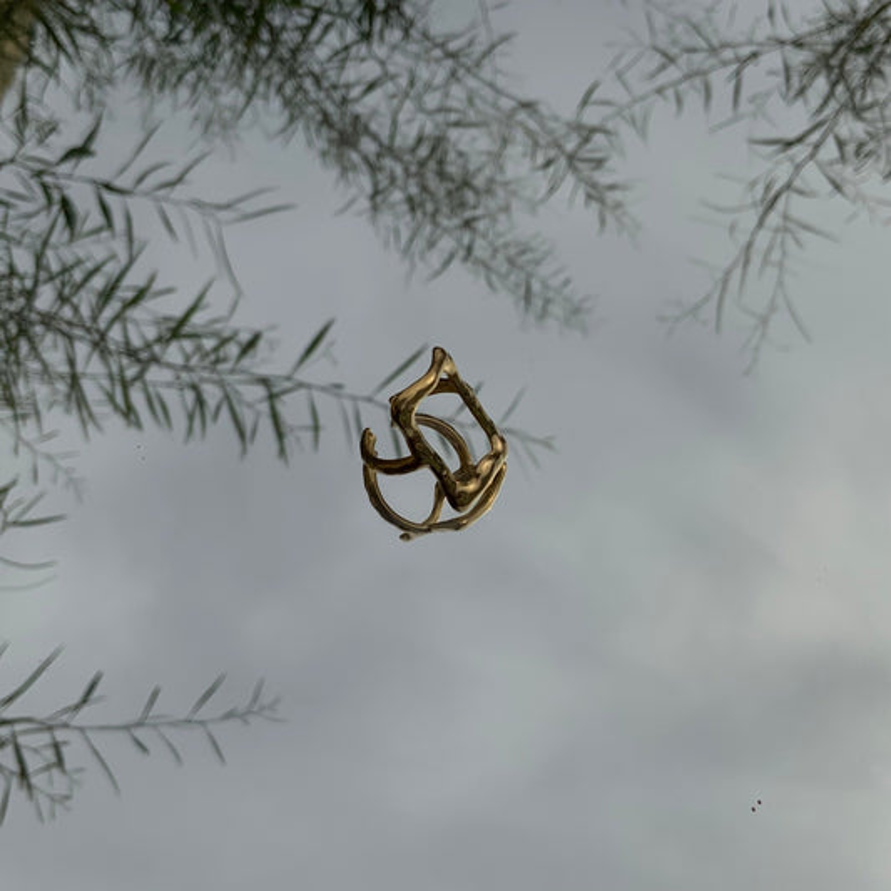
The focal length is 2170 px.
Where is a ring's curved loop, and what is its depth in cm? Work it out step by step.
Position in the image: (422, 453)
Endpoints: (433, 348), (442, 529)
Apparent size = √((442 - 433)² + (529 - 348)²) = 181 px
Physical size ≈ 2.8 cm
Depth = focal length × physical size / apparent size = 2170 × 2.8 / 181 = 33.6 cm
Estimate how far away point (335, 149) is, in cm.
44.1
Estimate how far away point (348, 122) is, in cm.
43.8
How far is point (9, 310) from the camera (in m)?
0.371
